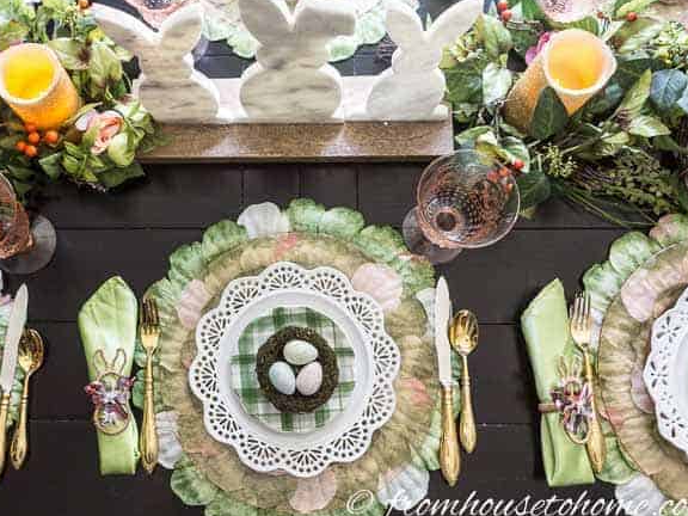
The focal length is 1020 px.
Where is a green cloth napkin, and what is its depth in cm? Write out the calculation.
Position in the image: (546, 376)
Edges: (544, 288), (565, 484)
Span in the image = √((565 − 544)² + (484 − 288)²) = 197 px
Physical span ≈ 23.1 cm
Depth = focal length × physical span / span in the image = 1020 × 23.1 / 197 = 119.6 cm
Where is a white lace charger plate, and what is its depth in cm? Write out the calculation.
Position in the image: (366, 369)
Edges: (268, 269), (323, 470)
Span in the image = √((323 − 268)² + (470 − 269)²) = 208 px
Physical span ≈ 24.4 cm
Depth = focal length × physical span / span in the image = 1020 × 24.4 / 208 = 119.7 cm
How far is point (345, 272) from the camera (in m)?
1.24
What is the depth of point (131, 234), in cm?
127.7
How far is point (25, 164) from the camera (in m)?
1.26
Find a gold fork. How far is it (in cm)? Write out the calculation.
Position in the image: (583, 344)
Edges: (578, 294), (600, 471)
Span in the image = √((600 − 578)² + (471 − 294)²) = 178 px
Physical span ≈ 21.1 cm
Depth = focal length × physical span / span in the image = 1020 × 21.1 / 178 = 120.9 cm
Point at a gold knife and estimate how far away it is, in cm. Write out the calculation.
Position in the image: (447, 385)
Edges: (440, 280), (452, 485)
Span in the image = √((452 − 440)² + (485 − 280)²) = 205 px
Physical span ≈ 24.0 cm
Depth = focal length × physical span / span in the image = 1020 × 24.0 / 205 = 119.4 cm
